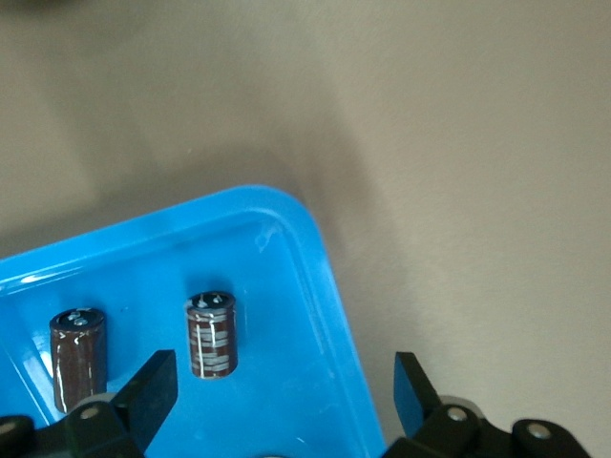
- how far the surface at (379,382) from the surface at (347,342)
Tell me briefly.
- Estimated: 64 mm.
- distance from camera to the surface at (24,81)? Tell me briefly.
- Approximately 212 mm.
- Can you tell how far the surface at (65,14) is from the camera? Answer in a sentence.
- It's about 202 mm away.
